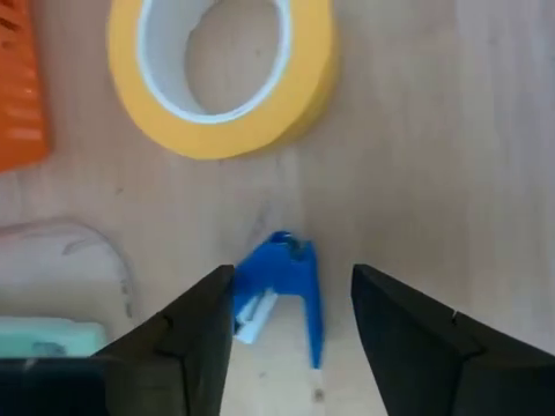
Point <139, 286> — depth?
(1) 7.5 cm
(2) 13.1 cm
(2) 13.1 cm

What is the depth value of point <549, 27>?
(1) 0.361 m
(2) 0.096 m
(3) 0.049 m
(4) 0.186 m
(2) 0.096 m

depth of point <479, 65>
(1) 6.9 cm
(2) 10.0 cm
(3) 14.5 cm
(2) 10.0 cm

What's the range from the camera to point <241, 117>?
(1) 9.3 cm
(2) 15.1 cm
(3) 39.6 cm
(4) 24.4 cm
(1) 9.3 cm

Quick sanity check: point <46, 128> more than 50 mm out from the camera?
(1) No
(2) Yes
(2) Yes

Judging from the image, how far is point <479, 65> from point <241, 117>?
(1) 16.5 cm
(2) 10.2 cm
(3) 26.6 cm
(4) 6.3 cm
(4) 6.3 cm

